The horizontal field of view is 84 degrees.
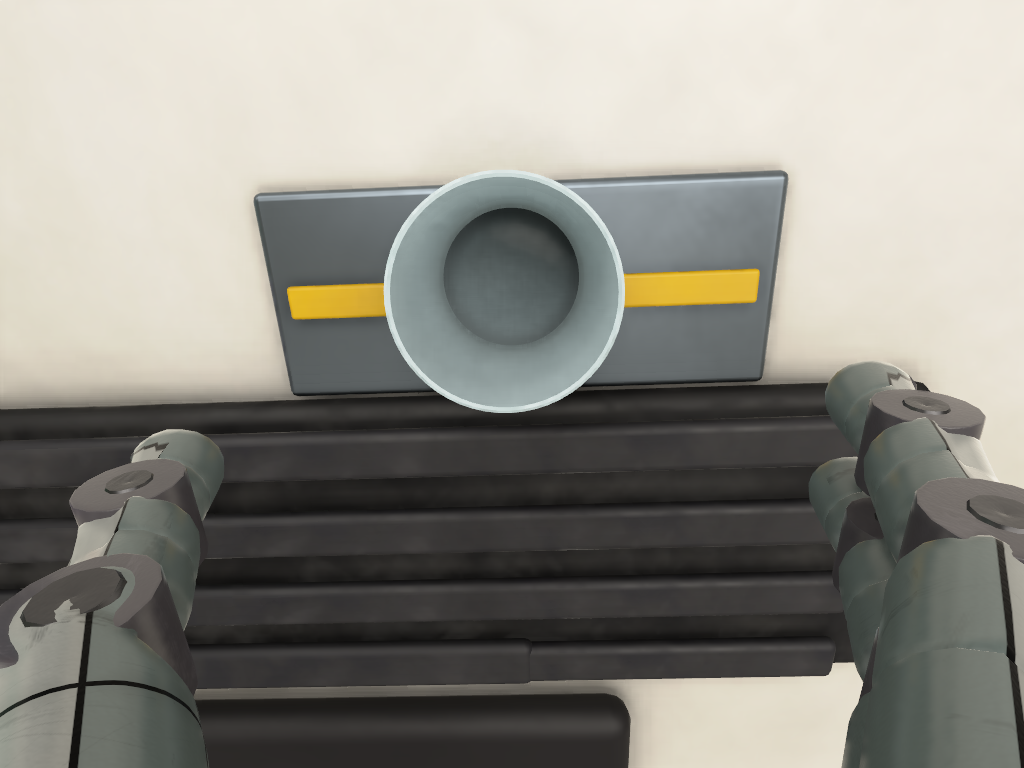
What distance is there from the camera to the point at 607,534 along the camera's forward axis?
28.9 cm

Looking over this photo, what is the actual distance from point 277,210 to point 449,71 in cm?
9.7

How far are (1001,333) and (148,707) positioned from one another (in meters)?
0.361

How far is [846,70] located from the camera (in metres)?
0.239

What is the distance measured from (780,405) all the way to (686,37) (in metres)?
0.169

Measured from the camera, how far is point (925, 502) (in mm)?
69

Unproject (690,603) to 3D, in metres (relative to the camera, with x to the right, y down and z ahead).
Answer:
(0.096, 0.118, 0.305)

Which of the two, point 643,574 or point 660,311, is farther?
point 643,574

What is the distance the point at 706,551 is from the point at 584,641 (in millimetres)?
87

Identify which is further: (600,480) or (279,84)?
(600,480)

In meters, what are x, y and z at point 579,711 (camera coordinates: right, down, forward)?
(0.042, 0.203, 0.353)

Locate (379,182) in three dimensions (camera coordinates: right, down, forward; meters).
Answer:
(-0.060, -0.092, 0.259)

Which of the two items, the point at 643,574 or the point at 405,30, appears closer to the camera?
the point at 405,30

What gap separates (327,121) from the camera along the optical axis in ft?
0.820

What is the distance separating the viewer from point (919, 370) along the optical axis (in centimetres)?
28.8

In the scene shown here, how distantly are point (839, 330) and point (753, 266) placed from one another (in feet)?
0.199

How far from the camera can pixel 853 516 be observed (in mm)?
106

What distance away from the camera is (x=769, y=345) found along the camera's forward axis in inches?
11.20

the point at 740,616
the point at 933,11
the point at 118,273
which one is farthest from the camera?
the point at 740,616

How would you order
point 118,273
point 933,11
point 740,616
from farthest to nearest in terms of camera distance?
1. point 740,616
2. point 118,273
3. point 933,11

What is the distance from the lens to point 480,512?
28.9 cm

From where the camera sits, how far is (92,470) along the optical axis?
28.0cm

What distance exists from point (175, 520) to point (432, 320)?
0.130 meters
